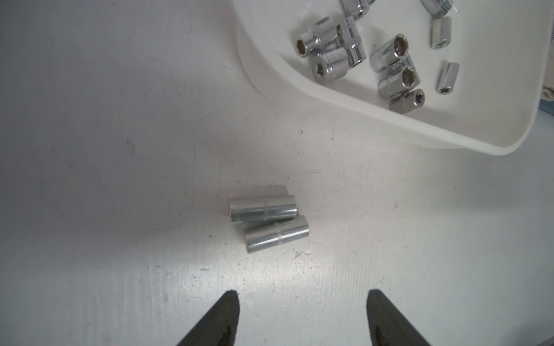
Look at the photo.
Suppose the silver socket at (447, 81) gets flicked horizontally so it crosses the whole picture before leaving. Does it go left or right?
left
If grasping right here misses the silver socket at (447, 81), should the retry be further to the right or left in the camera view?
right
